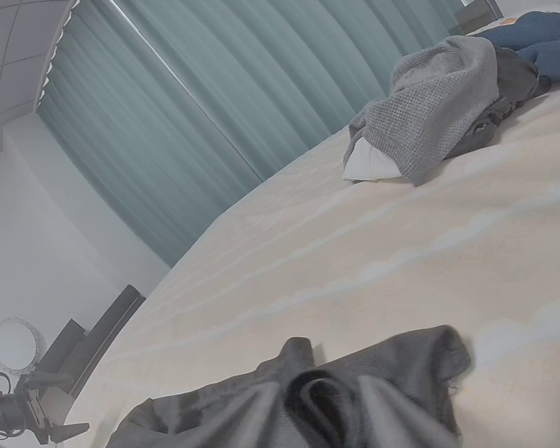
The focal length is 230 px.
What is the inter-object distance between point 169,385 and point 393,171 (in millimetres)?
336

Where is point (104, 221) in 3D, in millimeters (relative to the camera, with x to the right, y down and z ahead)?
(-1876, -87, 2220)

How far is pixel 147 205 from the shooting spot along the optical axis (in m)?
2.167

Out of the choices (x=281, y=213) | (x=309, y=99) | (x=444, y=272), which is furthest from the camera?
(x=309, y=99)

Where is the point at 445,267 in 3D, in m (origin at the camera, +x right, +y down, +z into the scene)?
(0.093, 0.022, 0.109)

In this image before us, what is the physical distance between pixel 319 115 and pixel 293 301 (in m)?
1.450

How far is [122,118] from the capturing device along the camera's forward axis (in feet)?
5.773

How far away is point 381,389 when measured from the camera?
81 mm

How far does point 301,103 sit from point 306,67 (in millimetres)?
221

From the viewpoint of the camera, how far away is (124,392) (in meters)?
0.299

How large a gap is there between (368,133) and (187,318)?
364mm

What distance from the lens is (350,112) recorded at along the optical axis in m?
1.341

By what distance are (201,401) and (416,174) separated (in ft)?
0.860

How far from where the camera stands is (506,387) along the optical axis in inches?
1.81

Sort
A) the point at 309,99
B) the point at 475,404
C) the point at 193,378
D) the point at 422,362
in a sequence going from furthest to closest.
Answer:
the point at 309,99
the point at 193,378
the point at 422,362
the point at 475,404

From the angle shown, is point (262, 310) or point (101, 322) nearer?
point (262, 310)

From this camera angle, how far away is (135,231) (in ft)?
7.891

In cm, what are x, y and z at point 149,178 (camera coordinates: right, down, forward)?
(-118.0, -42.9, 200.6)

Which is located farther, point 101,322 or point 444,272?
point 101,322

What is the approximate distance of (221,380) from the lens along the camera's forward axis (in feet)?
0.536

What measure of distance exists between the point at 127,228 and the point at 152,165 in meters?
0.905

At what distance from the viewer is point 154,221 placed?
2259mm

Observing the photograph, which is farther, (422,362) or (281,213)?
(281,213)
